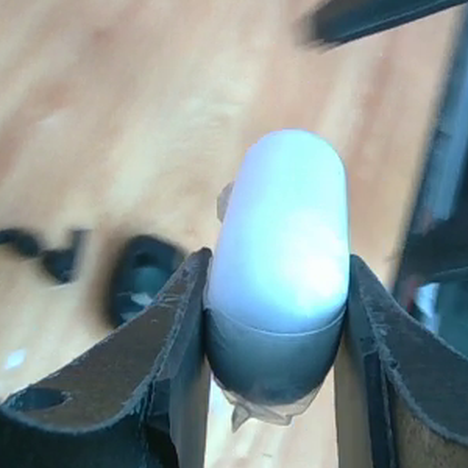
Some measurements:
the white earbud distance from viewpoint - 11 cm
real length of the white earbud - 6 cm
